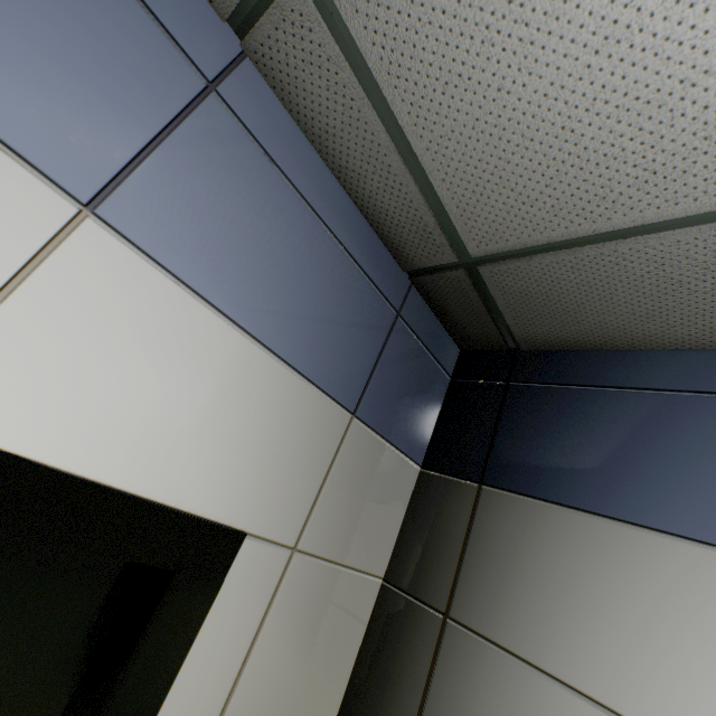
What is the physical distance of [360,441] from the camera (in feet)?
4.67

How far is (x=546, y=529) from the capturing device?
1284 mm

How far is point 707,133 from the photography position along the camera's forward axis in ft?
2.61

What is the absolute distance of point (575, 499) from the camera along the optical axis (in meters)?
1.28

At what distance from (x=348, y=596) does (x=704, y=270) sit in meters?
1.62

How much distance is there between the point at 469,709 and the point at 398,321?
1.37 m

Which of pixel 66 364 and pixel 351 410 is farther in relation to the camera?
pixel 351 410

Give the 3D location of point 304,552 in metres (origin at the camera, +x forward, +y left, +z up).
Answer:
(1.23, 0.18, -0.67)

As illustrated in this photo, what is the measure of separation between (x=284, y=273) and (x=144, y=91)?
1.80 ft

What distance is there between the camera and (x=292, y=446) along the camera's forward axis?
3.90 ft

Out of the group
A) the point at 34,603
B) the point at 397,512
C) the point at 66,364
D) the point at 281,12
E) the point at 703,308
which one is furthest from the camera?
the point at 397,512

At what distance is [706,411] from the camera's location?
3.95 ft

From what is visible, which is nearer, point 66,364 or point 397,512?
point 66,364

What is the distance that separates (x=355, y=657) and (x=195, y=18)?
7.14 ft

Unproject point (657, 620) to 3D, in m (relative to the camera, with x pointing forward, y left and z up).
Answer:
(1.01, -0.84, -0.74)

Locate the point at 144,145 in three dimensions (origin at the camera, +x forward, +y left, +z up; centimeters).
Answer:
(87, 52, 51)

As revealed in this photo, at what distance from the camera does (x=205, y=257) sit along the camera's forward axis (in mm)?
975

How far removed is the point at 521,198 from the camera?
3.59 feet

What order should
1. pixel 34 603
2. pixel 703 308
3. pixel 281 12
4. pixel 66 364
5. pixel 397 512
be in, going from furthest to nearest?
pixel 397 512
pixel 703 308
pixel 281 12
pixel 34 603
pixel 66 364

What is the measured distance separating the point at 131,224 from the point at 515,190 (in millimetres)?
1055

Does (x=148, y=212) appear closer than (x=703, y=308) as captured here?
Yes

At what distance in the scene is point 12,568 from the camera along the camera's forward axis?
0.79 m

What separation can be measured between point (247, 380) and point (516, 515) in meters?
1.12
